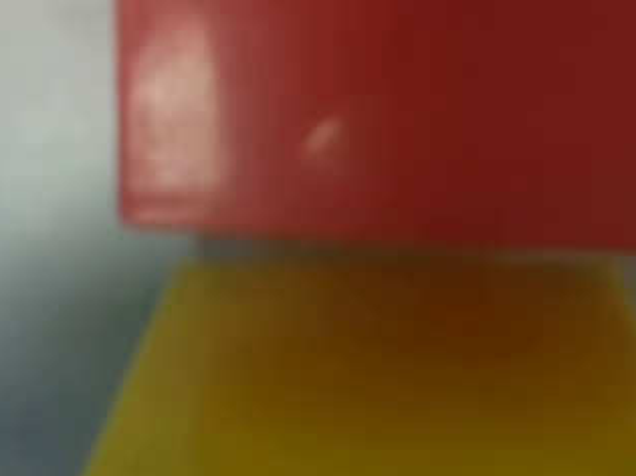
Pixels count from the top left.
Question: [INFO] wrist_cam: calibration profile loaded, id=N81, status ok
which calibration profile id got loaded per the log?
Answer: The log shows calibration profile N81.

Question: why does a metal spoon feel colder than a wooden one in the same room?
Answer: Metal conducts heat away from your hand faster than wood does, so it feels colder at the same temperature.

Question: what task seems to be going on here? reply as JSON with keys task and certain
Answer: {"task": "possibly handling or stacking coloured pieces", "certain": false}

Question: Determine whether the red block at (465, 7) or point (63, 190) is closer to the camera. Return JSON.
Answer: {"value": "red block at (465, 7)"}

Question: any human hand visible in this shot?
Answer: No, there's no hand in view.

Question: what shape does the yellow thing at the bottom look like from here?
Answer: a trapezoid, wider toward the bottom

